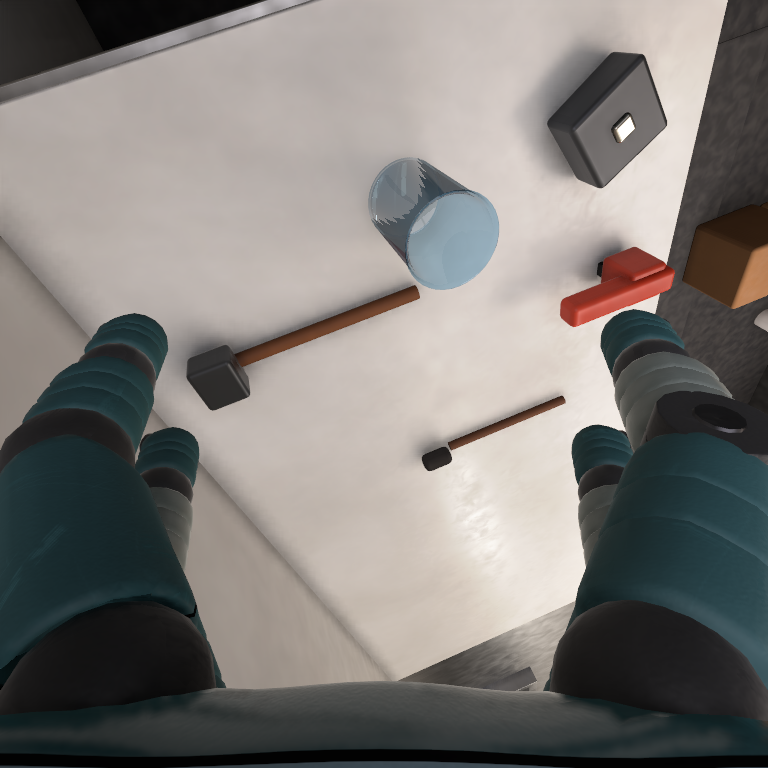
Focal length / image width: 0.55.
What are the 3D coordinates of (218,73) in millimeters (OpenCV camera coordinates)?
(-139, -260, 368)

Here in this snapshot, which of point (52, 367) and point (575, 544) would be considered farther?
point (575, 544)

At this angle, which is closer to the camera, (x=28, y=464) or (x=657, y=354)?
(x=28, y=464)

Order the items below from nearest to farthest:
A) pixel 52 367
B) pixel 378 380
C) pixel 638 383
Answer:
1. pixel 638 383
2. pixel 52 367
3. pixel 378 380

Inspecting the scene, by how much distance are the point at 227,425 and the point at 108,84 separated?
0.39 meters

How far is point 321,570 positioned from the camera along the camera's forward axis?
90.8 cm

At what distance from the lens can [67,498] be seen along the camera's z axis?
0.06m

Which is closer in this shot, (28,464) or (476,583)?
(28,464)

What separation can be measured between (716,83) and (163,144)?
6.198 feet

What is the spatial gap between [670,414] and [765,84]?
2.23 meters

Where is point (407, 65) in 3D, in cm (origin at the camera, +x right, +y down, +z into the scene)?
(2.2, -29.4, 40.6)

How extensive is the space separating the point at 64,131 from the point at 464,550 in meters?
1.02

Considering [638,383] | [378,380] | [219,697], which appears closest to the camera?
[219,697]

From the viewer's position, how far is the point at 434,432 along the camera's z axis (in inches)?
29.26

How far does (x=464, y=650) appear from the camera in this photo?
151.5 cm

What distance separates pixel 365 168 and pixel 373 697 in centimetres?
48.2

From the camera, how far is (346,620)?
1.09 m

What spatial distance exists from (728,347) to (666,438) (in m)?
3.10

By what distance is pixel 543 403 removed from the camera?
776 mm

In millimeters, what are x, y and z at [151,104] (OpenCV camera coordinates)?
(-194, -234, 368)

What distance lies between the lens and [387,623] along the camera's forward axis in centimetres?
117.6

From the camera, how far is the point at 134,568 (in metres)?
0.05

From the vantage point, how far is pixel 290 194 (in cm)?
44.4
